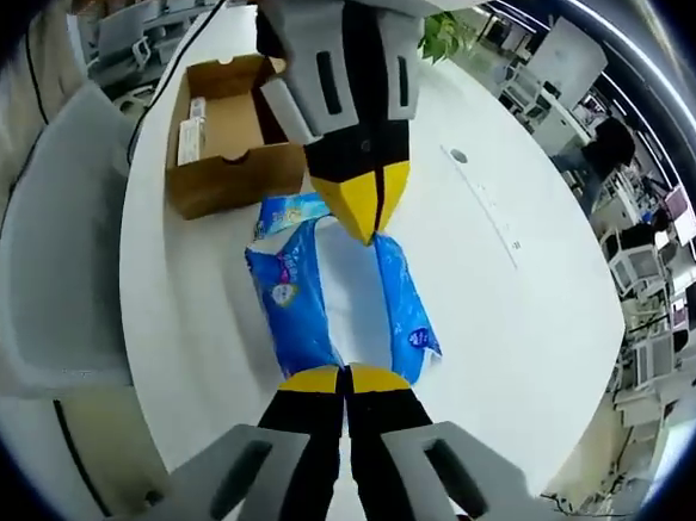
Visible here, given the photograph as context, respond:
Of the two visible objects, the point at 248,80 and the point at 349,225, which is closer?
the point at 349,225

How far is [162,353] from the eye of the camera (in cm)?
19.8

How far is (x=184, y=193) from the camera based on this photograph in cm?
22.4

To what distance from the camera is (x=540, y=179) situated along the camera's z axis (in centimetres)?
54.5

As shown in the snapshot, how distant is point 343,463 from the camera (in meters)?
0.20

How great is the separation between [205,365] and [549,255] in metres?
0.62

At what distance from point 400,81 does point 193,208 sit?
25.9 centimetres

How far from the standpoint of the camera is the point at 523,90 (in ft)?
6.45

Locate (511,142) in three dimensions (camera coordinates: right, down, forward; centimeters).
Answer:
(50.1, -35.6, 58.5)

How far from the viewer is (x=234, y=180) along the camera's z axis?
0.24 m

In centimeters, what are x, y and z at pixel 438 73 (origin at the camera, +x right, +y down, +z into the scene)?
(34.0, -69.2, 69.6)

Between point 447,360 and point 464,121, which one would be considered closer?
point 447,360

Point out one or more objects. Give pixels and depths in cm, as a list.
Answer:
- white bench (505, 318): 31.6 cm
- shoe box (227, 134): 33.2 cm

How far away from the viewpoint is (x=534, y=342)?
0.31 metres

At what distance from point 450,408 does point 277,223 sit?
292 mm

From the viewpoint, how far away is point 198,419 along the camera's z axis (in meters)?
0.18

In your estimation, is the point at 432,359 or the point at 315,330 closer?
the point at 315,330

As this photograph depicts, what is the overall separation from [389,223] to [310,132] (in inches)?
9.99
